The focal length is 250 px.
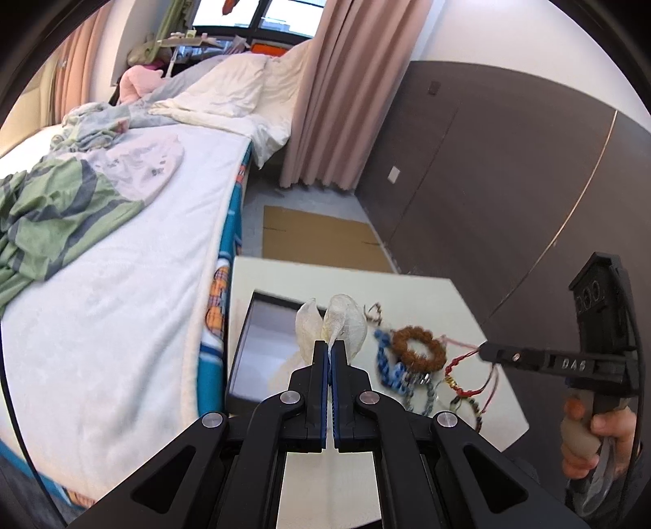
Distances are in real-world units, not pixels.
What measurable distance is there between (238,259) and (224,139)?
69.7 cm

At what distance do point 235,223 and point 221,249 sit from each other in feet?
0.37

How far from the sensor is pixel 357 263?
1.25 meters

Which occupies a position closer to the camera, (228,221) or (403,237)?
(228,221)

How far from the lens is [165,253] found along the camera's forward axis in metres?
0.31

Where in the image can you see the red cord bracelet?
(459, 374)

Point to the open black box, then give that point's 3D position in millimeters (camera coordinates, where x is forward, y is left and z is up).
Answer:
[260,354], at (259, 73, -78)

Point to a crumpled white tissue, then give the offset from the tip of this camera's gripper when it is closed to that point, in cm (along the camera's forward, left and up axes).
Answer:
[331, 326], offset (0.1, -0.3, 1.2)

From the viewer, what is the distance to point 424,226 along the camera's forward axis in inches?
44.08

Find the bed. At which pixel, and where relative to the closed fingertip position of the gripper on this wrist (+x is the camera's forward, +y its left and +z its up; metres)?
(121, 265), offset (0.134, 0.288, 0.060)

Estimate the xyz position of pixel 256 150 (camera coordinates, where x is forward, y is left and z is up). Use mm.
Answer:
(941, 305, 568)

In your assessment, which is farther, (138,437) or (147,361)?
(147,361)

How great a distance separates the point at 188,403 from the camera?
19.2 cm

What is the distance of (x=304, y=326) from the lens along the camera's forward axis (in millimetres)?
140

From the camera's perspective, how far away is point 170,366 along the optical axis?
209 mm

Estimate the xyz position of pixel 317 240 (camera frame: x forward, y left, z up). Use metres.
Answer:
(1.281, 0.051, 0.219)

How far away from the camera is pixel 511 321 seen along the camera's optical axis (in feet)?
2.14

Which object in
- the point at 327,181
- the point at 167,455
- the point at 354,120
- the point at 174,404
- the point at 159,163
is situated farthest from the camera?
the point at 327,181

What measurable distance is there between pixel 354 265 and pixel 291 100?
1126 mm

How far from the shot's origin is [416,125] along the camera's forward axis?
3.854 ft

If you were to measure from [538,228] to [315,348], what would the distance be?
83.9cm

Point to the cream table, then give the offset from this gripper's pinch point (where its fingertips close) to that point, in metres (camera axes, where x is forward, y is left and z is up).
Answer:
[427,293], offset (0.319, -0.191, 0.014)
